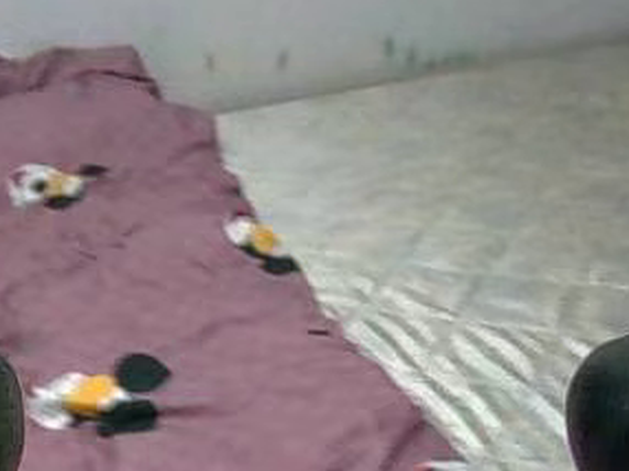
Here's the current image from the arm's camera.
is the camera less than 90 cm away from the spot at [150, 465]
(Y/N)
Y

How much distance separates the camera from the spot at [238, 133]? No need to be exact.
Close to 131 cm.

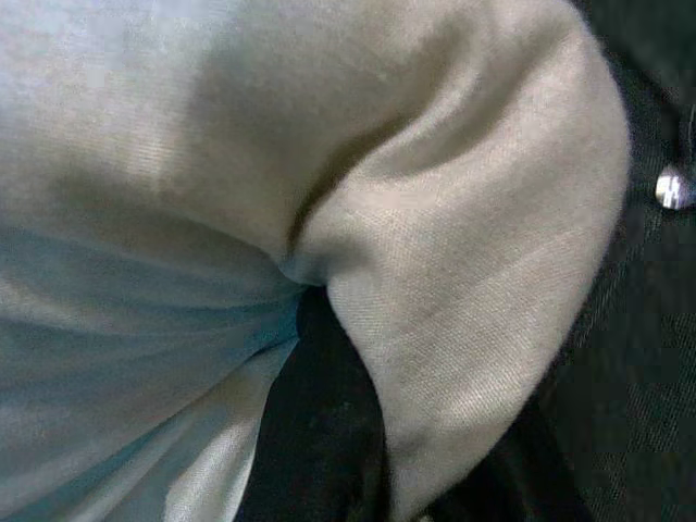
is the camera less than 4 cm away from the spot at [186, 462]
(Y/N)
N

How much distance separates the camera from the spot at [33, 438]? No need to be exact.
Close to 9 cm.

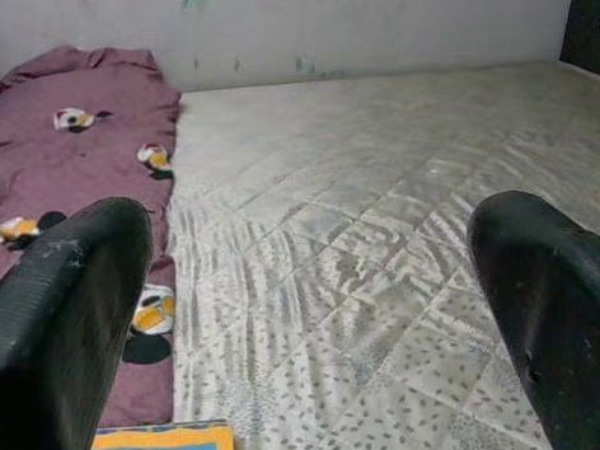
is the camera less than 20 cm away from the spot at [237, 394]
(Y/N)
N

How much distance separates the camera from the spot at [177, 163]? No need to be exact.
Close to 102 cm.

